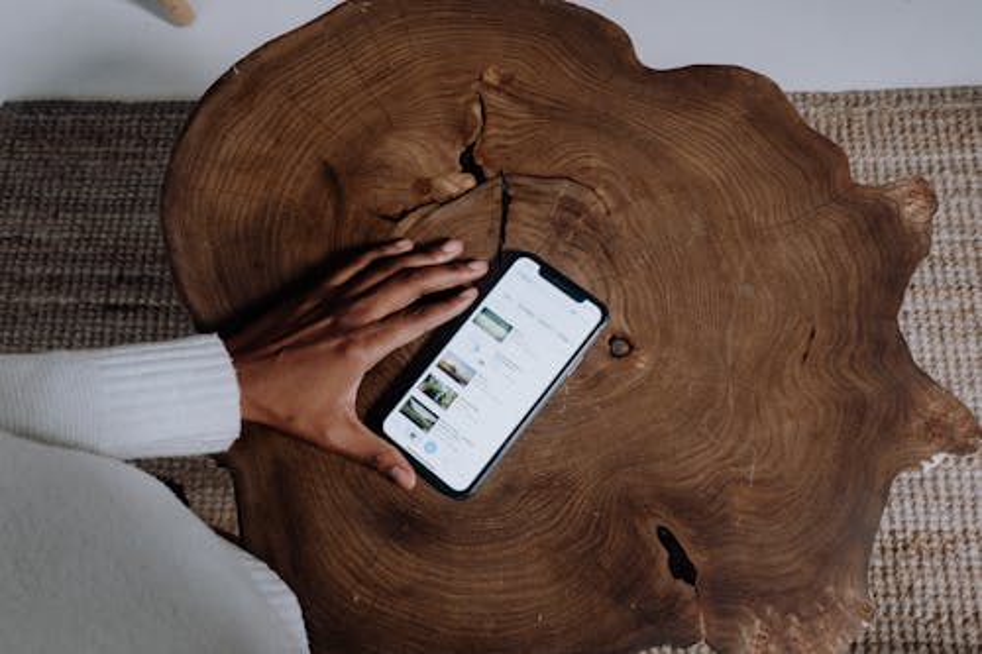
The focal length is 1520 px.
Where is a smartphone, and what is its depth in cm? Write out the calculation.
Pixel: (491, 374)
Edge pixels: (415, 466), (568, 279)
Size in the image = √((568 - 415)² + (466 - 279)²) = 242 px
Real size ≈ 14.7 cm
Depth = focal length × real size / size in the image = 1520 × 14.7 / 242 = 92.3 cm
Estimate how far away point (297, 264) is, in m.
0.95
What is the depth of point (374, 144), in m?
0.95
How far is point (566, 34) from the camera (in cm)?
96.1
